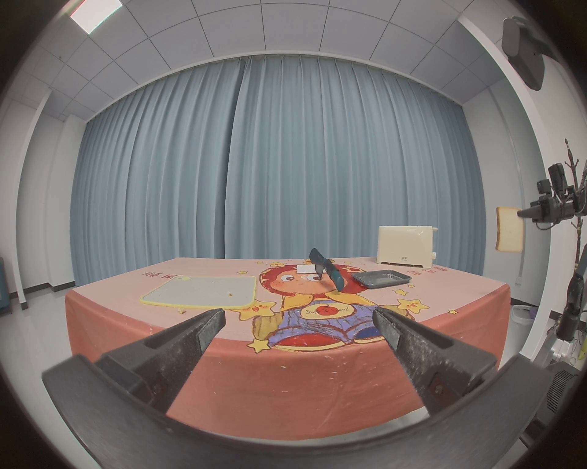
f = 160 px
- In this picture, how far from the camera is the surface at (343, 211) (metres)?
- 1.27 m, roughly.
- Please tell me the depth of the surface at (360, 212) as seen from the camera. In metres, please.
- That's 1.27 m.
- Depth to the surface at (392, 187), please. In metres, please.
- It's 1.27 m away.
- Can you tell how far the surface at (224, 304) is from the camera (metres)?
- It's roughly 0.28 m from the lens.
